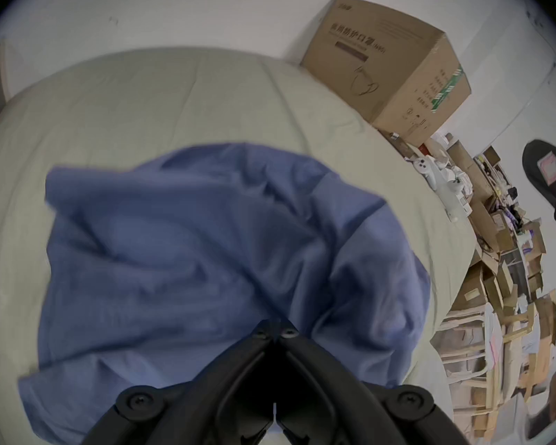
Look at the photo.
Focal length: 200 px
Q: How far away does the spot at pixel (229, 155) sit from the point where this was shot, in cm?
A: Approximately 23.5 centimeters.
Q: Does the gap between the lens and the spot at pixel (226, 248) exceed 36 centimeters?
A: No.
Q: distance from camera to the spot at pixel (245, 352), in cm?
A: Approximately 7.1 centimeters.
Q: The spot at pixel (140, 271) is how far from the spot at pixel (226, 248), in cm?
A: Approximately 8.3 centimeters.
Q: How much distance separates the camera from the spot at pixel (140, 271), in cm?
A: Approximately 14.0 centimeters.
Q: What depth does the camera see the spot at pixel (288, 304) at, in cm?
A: Approximately 16.8 centimeters.
